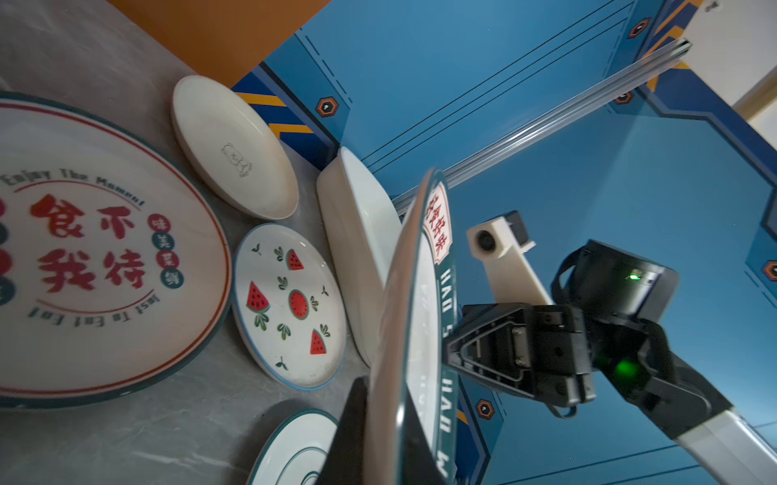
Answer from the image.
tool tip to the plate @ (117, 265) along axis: 118 mm.
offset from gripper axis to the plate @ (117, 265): Left by 197 mm, down by 23 mm.
